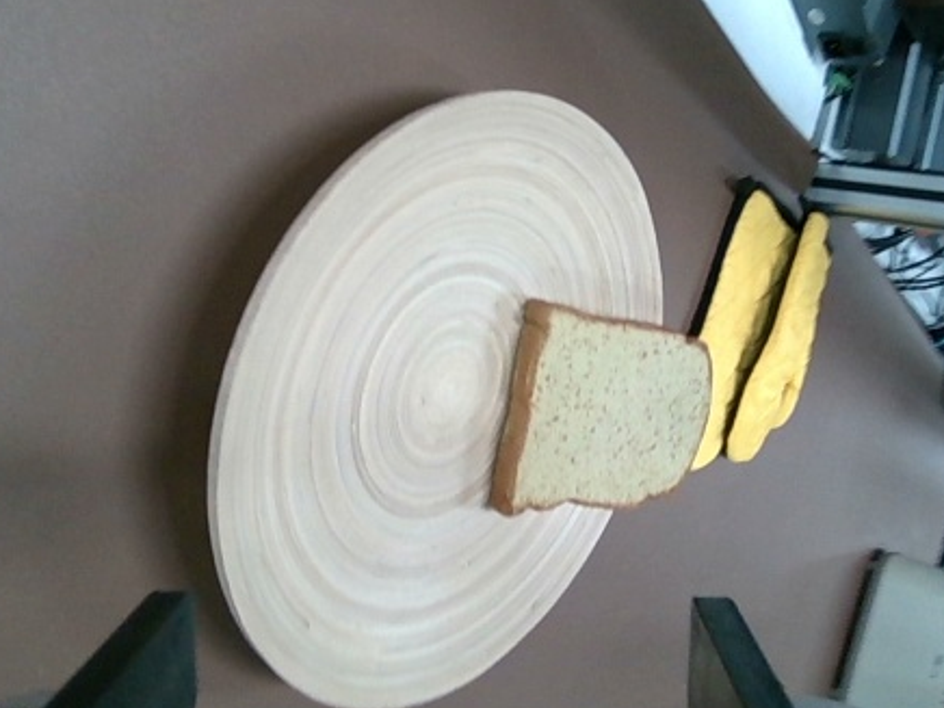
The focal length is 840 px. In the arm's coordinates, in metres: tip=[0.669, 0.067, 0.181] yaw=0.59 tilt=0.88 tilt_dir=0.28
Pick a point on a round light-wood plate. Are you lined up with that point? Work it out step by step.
Round light-wood plate: pixel (377, 587)
Where the gripper would land if it went straight down: (48, 368)
Error right in the picture ≈ 0.118 m
Error up in the picture ≈ -0.150 m
Picture right, in the arm's axes = (cos(yaw), sin(yaw)) = (cos(0.59), sin(0.59)) = (0.831, 0.556)
Picture up, in the arm's axes = (-sin(yaw), cos(yaw)) = (-0.556, 0.831)
Move = error right × picture right + error up × picture up = 0.118 × (0.831, 0.556) + (-0.150) × (-0.556, 0.831) = (0.181, -0.059) m
Goal = tip + move = (0.669, 0.067) + (0.181, -0.059) = (0.850, 0.008) m
Distance to move = √(0.181² + (-0.059)²) = 0.190 m
Lined up (within 0.02 m)? 0.190 ≥ 0.02, so no
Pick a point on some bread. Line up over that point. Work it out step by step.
Bread: pixel (609, 392)
Where the gripper would land if it went straight down: (48, 368)
Error right in the picture ≈ 0.270 m
Error up in the picture ≈ -0.094 m
Picture right, in the arm's axes = (cos(yaw), sin(yaw)) = (cos(0.59), sin(0.59)) = (0.831, 0.556)
Picture up, in the arm's axes = (-sin(yaw), cos(yaw)) = (-0.556, 0.831)
Move = error right × picture right + error up × picture up = 0.270 × (0.831, 0.556) + (-0.094) × (-0.556, 0.831) = (0.277, 0.072) m
Goal = tip + move = (0.669, 0.067) + (0.277, 0.072) = (0.946, 0.139) m
Distance to move = √(0.277² + 0.072²) = 0.286 m
Lined up already (within 0.02 m)? 0.286 ≥ 0.02, so no
